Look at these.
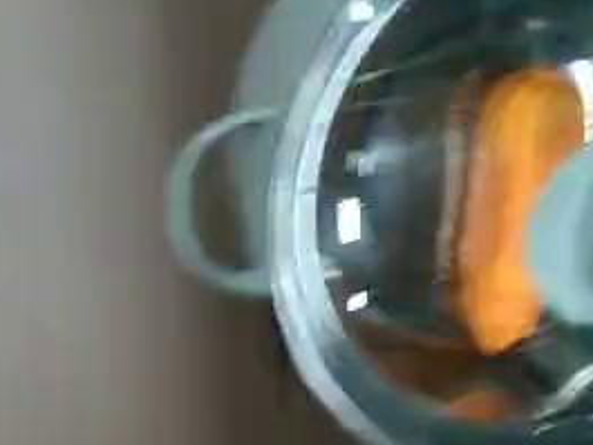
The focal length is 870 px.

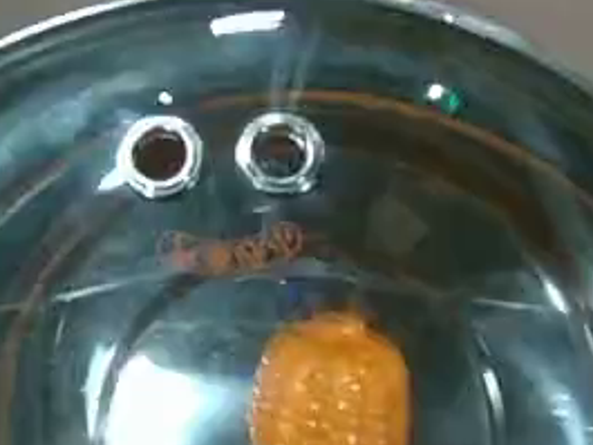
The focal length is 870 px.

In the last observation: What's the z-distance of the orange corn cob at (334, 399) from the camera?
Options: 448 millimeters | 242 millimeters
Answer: 242 millimeters
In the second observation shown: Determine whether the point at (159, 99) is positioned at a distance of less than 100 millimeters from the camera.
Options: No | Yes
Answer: No
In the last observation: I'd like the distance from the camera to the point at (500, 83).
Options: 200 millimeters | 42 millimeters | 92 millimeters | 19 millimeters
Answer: 200 millimeters
